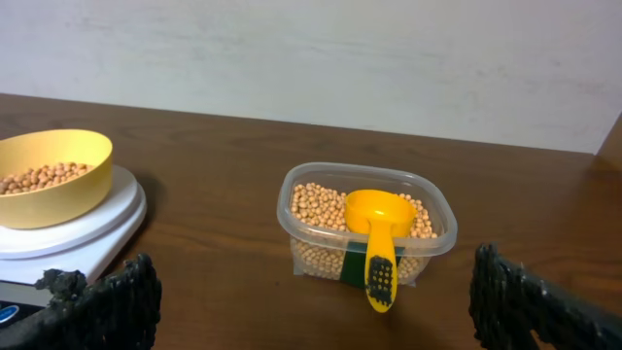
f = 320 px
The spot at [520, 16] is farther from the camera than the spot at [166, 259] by 20.7 cm.
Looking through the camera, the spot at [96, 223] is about 28.7 cm away.
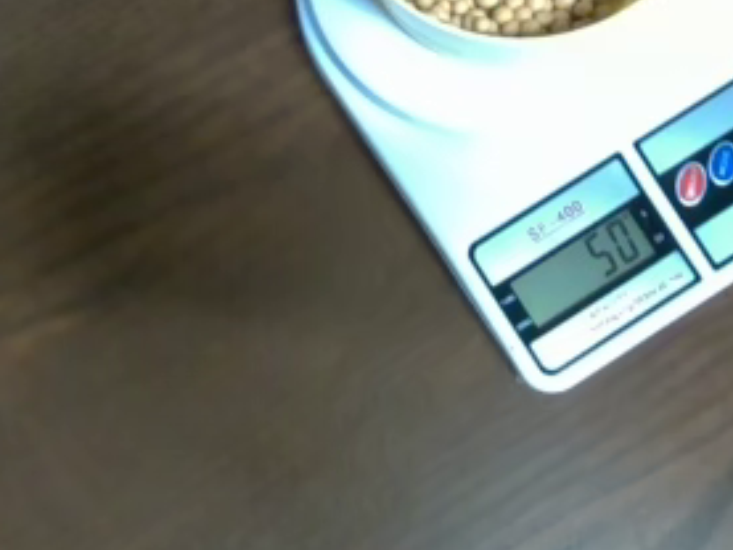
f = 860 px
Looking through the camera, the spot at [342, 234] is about 33.6 cm away.
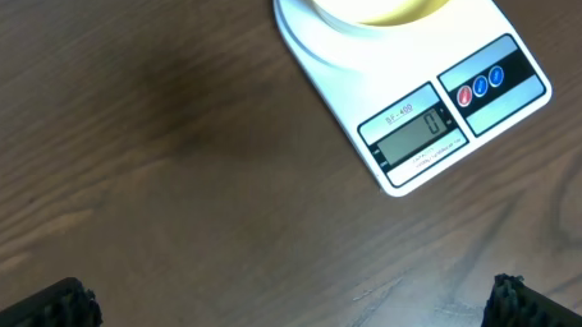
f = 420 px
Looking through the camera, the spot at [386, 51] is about 30.7 cm away.
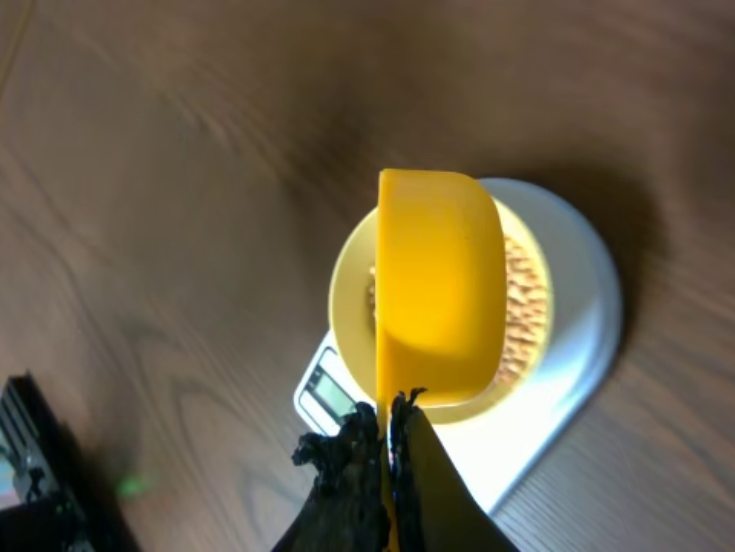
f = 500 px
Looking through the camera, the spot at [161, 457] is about 46.8 cm away.
